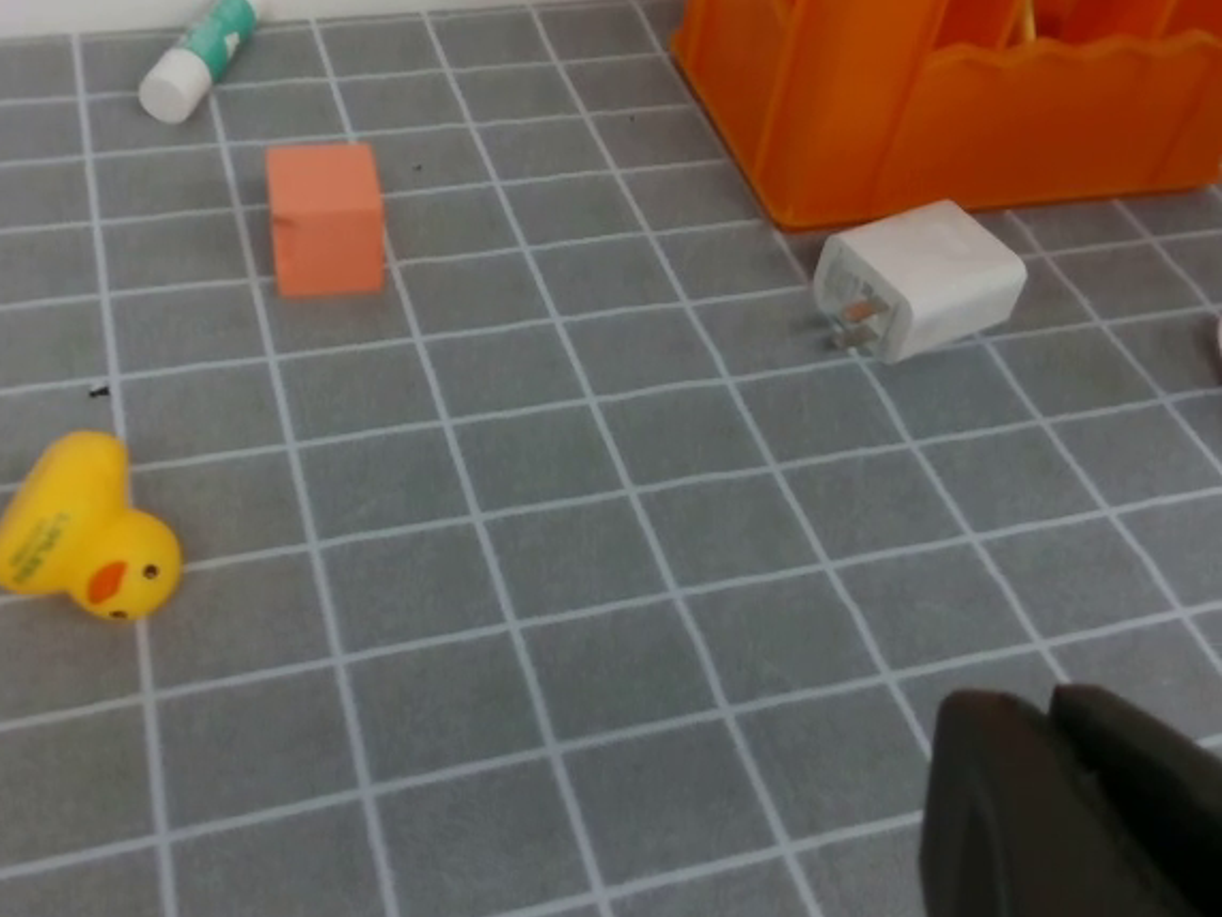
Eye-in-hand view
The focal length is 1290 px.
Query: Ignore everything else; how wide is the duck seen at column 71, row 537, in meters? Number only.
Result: 0.043
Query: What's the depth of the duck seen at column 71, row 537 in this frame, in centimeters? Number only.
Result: 32.9
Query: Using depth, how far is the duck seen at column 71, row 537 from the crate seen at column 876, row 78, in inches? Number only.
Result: 11.9
